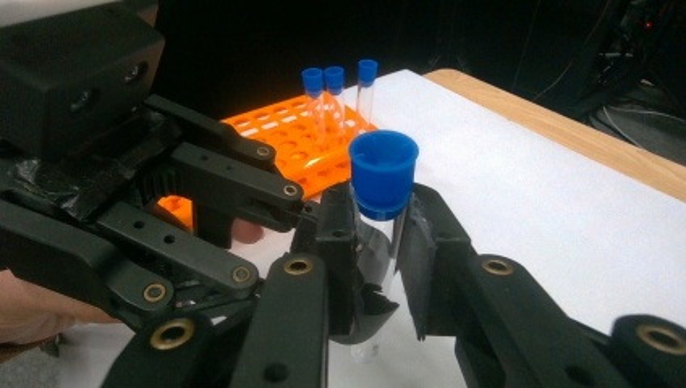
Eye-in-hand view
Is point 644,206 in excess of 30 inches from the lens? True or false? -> false
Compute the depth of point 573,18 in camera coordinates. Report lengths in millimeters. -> about 1180 millimeters
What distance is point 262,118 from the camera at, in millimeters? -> about 385 millimeters
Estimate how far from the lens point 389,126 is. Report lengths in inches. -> about 17.4 inches
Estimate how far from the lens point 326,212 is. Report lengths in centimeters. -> about 8.3 centimeters
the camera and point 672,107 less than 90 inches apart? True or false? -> true
